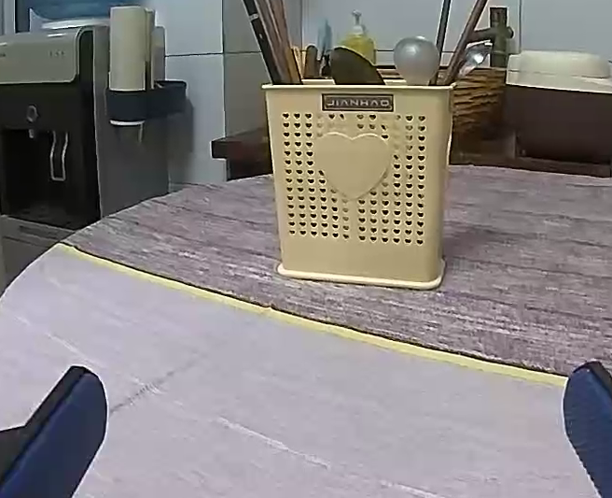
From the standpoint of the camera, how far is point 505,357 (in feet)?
1.098

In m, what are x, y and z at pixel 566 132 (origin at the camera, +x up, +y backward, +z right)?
(0.192, -0.880, 0.437)

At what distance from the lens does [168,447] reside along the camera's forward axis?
0.876 ft

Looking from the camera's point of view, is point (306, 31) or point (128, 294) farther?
point (306, 31)

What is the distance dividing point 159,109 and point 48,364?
870mm

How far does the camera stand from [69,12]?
1072mm

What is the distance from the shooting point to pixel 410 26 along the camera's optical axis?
138.4 centimetres

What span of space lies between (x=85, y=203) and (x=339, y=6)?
2.767ft

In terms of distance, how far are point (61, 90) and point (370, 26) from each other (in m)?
0.816

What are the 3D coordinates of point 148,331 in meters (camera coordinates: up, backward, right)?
(-0.057, -0.382, -0.108)

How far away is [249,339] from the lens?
0.371 meters

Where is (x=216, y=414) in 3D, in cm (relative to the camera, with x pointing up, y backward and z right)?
(-8.8, -29.4, -4.8)

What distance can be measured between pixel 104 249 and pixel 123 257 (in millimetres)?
38

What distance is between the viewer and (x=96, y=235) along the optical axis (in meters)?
0.575

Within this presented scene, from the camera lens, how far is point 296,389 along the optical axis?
0.317m

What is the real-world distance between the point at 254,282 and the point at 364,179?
0.122 m

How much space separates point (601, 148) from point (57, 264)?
84.6 cm

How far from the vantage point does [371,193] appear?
42.5cm

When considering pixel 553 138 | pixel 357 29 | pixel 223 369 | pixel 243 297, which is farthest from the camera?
pixel 357 29

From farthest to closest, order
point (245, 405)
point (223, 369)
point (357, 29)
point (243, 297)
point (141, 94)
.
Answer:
point (357, 29)
point (141, 94)
point (243, 297)
point (223, 369)
point (245, 405)

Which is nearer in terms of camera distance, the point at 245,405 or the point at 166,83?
the point at 245,405

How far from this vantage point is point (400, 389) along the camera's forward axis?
1.025 ft

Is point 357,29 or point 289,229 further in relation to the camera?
point 357,29
